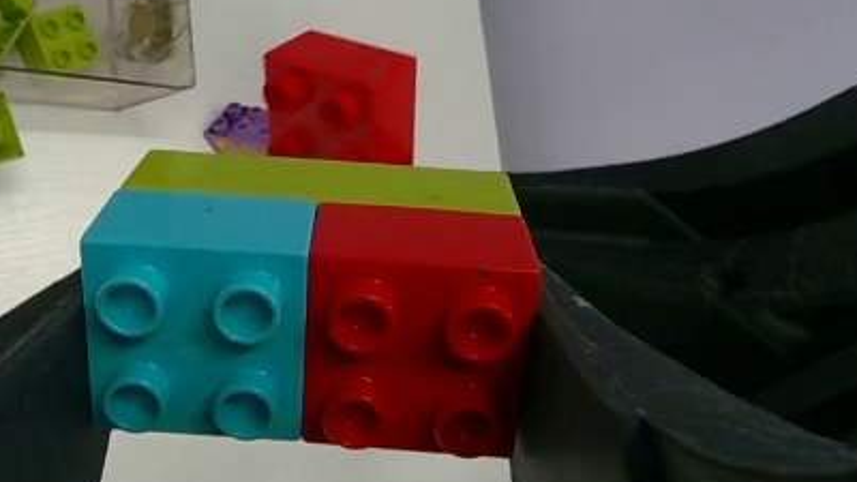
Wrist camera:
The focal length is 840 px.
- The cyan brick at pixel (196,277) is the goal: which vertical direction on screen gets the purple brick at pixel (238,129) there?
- Down.
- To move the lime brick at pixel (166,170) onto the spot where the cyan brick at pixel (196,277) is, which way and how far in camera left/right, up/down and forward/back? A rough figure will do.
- Right by 8 mm, then down by 15 mm, then back by 21 mm.
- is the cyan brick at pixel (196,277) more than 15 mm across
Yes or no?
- Yes.
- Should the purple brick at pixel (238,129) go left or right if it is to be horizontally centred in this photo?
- Right.
